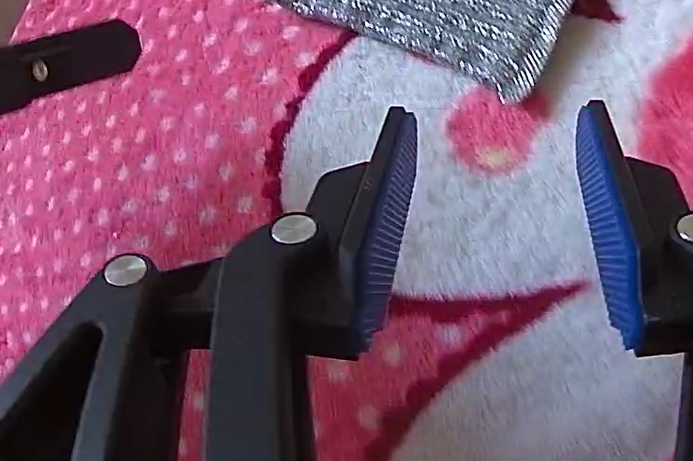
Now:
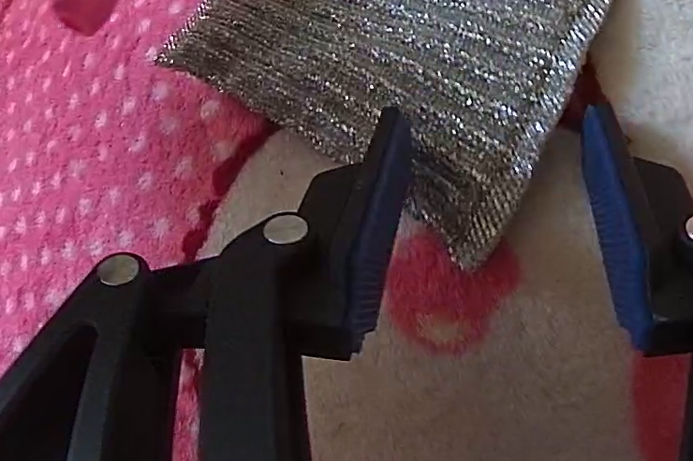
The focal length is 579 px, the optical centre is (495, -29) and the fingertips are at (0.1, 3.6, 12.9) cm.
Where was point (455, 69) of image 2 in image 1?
out of view
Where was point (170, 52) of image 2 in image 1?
out of view
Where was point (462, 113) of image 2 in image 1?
[502, 2]
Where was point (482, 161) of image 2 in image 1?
[519, 30]
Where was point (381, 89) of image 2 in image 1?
out of view
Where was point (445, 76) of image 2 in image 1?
out of view
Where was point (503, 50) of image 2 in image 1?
out of view
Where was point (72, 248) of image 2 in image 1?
[154, 160]
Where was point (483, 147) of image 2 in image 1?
[519, 22]
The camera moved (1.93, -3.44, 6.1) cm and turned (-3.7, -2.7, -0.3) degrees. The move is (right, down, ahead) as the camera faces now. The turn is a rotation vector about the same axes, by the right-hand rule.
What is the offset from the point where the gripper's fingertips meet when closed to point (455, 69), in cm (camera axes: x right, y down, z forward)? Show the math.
Match in image 1: out of view, so can't triangulate
Estimated depth ≈ 13.7 cm
Right of the camera = (x - centre x) × depth / focal length = (455 - 495) × 13.7 / 579 = -0.9 cm
Down from the camera = (y - centre y) × depth / focal length = (69 - (-29)) × 13.7 / 579 = 2.3 cm
Offset = (right, down, depth) - fingertips = (-0.9, 2.3, 13.7) - (0.1, 3.6, 12.9) = (-1.0, -1.3, 0.8) cm
Between the fingers? maybe
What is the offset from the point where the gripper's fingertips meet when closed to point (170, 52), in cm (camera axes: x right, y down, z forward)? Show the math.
Match in image 1: out of view, so can't triangulate
Estimated depth ≈ 16.8 cm
Right of the camera ≈ -10.7 cm
Down from the camera ≈ 2.7 cm
Offset = (right, down, depth) - fingertips = (-10.7, 2.7, 16.8) - (0.1, 3.6, 12.9) = (-10.8, -0.9, 3.9) cm
Between the fingers? no
